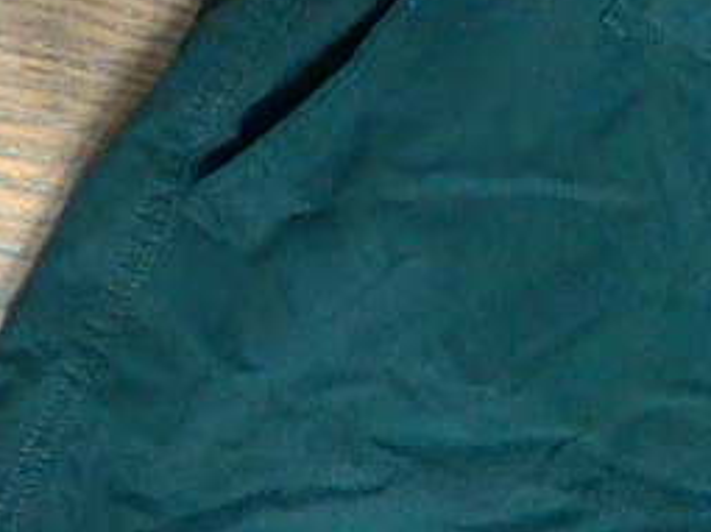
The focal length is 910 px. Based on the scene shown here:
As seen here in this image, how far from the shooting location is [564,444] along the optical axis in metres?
0.354

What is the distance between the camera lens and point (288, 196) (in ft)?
1.013

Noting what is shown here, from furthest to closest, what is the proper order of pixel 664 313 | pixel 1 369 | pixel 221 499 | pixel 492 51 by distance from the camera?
pixel 664 313, pixel 492 51, pixel 221 499, pixel 1 369

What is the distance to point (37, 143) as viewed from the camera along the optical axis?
28.5cm

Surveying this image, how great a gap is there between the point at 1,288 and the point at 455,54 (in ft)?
0.586

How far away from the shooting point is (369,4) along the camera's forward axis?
1.040ft

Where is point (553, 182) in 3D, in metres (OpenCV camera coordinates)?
(0.070, -0.031, 0.349)

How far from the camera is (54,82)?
286 mm

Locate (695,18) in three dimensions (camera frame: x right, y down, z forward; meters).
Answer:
(0.125, -0.093, 0.366)

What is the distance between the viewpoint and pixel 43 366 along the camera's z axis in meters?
0.282

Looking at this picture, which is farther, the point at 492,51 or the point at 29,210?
the point at 492,51

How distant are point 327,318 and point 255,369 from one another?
1.20 inches

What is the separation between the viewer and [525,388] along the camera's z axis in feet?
1.143

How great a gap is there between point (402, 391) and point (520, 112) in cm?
11.0

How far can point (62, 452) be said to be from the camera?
284 mm

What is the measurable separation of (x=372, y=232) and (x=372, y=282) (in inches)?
0.69

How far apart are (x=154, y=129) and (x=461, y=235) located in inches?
4.61

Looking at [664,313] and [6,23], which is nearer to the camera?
[6,23]

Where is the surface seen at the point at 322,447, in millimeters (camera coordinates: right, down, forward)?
(-13, 63, 319)

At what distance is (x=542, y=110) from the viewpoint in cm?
34.7

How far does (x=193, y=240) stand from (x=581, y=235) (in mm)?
147

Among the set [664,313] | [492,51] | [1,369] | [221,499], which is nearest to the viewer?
[1,369]

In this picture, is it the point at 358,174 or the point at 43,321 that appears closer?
the point at 43,321
